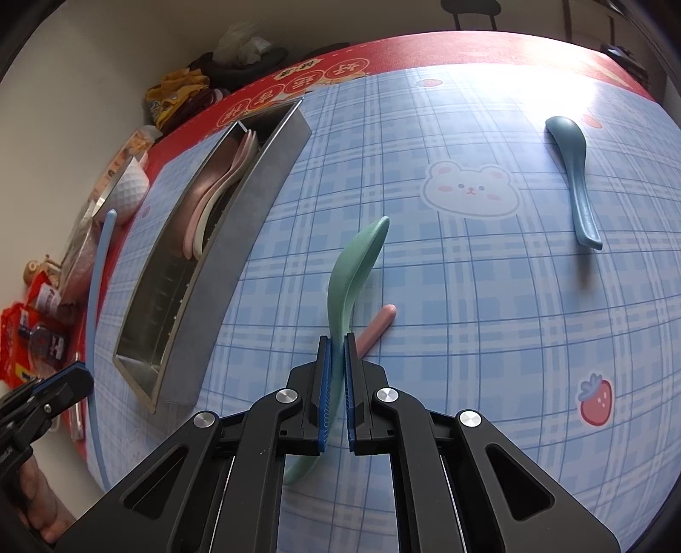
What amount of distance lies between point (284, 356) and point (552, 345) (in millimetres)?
150

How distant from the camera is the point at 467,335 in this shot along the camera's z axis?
4.60 inches

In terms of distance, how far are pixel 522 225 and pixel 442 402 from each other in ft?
0.36

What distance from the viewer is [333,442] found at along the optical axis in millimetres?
119

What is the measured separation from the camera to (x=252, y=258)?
0.633 feet

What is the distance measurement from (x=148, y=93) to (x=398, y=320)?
3.868 ft

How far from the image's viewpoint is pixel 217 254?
0.16m

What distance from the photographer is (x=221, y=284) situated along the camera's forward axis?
6.75 inches

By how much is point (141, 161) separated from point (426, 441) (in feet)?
2.28

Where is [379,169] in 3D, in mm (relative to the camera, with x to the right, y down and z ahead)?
(32, -85, 182)

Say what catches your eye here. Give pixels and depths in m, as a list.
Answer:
- blue-and-white plaid mat [467,297]: 0.124 m
- mint-green plastic spoon [355,259]: 0.118 m

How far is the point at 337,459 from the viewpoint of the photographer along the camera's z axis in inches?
4.49

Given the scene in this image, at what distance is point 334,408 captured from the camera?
12.8cm

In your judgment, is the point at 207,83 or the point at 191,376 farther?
the point at 207,83

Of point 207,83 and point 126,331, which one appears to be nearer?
point 126,331

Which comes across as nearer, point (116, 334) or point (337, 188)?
point (337, 188)

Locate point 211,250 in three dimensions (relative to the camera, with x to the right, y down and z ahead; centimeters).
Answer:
(-8.0, -2.0, 15.5)

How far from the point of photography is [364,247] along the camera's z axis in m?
0.12
